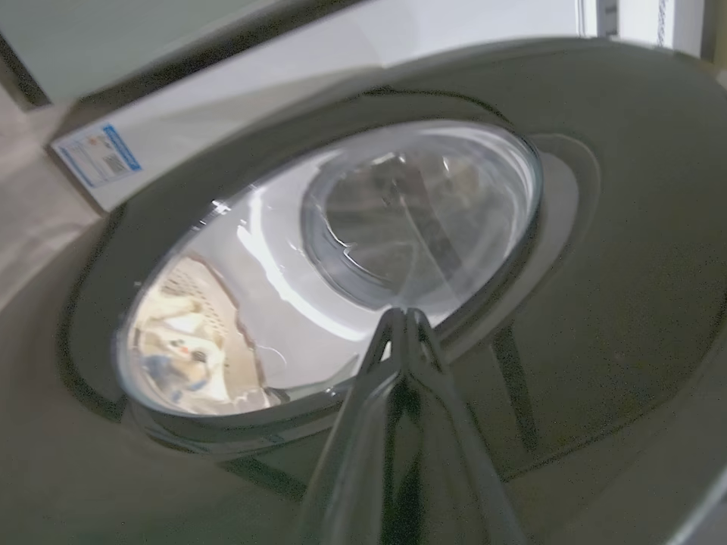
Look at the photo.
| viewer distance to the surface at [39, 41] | 0.443 meters |
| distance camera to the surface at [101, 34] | 0.425 meters |
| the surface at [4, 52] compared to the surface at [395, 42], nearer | the surface at [395, 42] |
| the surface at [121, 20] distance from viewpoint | 0.411 meters |
